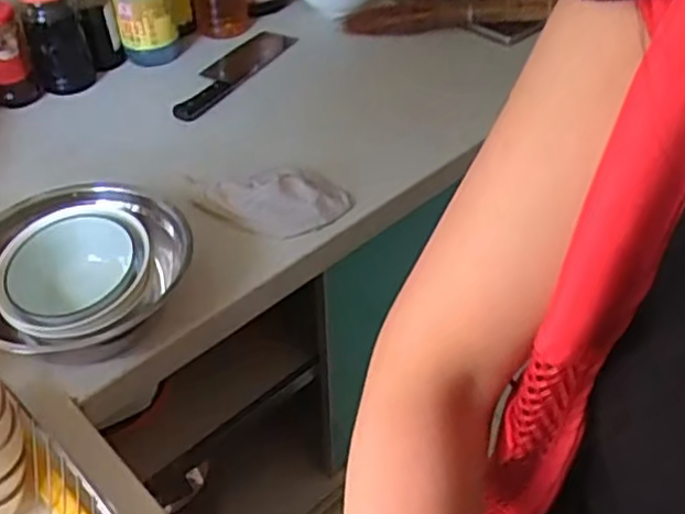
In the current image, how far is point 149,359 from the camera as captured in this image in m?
0.727

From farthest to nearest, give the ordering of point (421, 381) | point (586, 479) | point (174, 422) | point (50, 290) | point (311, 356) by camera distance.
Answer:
point (311, 356)
point (174, 422)
point (50, 290)
point (586, 479)
point (421, 381)

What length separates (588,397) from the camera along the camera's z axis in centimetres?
34.5

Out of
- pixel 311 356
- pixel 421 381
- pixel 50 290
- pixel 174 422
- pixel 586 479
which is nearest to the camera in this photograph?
pixel 421 381

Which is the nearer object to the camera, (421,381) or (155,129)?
(421,381)

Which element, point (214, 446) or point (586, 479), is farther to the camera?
point (214, 446)

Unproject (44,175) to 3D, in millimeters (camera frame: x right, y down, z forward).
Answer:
(-425, -116, 1055)

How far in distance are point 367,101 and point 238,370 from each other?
1.507 ft

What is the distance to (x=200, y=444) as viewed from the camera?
1.046 metres

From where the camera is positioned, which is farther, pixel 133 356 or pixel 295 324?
pixel 295 324

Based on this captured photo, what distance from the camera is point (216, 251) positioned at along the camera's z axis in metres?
0.818

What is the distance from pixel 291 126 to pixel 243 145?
80mm

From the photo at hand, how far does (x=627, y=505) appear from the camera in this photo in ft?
1.155

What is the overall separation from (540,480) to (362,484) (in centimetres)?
9.4

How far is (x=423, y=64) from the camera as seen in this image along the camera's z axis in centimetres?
121.8

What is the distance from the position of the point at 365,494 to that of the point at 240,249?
514 mm

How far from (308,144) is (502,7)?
15.32 inches

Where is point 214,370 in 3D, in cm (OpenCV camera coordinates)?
(-17.5, 15.4, 101.9)

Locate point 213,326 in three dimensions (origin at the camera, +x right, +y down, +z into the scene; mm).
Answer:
(-134, 72, 775)

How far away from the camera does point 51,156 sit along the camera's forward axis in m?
1.048

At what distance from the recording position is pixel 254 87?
110.0cm

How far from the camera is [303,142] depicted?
44.32 inches

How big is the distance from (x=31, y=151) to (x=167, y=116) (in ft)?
0.652
